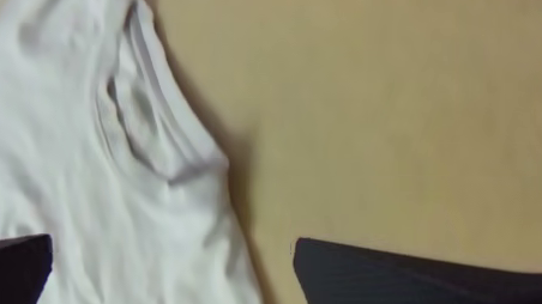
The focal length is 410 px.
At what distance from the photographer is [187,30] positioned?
0.325m

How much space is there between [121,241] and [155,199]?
48 millimetres

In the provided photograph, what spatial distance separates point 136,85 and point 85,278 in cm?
17.5

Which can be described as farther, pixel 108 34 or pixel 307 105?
pixel 108 34

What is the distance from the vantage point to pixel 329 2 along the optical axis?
29.4 centimetres

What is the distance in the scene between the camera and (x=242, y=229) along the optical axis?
11.46 inches

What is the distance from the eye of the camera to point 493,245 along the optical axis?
24.3cm

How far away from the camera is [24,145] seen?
1.191 feet

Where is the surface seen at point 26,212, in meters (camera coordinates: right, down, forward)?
(-0.236, 0.062, 0.350)

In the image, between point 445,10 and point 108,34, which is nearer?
point 445,10

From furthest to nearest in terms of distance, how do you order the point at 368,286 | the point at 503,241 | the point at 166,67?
the point at 166,67, the point at 503,241, the point at 368,286

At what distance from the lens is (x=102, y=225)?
324mm

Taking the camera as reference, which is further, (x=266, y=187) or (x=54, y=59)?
(x=54, y=59)

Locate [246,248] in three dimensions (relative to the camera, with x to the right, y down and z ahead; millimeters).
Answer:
(-16, 68, 287)

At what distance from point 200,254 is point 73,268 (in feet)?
0.422

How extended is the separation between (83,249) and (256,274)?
158 mm

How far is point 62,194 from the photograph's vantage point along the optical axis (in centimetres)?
34.1

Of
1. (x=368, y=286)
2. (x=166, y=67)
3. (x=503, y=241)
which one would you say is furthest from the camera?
(x=166, y=67)

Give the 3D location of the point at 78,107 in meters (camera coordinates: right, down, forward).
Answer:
(-0.175, -0.042, 0.348)

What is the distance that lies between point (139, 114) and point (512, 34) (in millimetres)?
302

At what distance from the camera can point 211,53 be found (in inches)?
12.44

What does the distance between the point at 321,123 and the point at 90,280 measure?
23.2cm

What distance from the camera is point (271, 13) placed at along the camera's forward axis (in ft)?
1.004
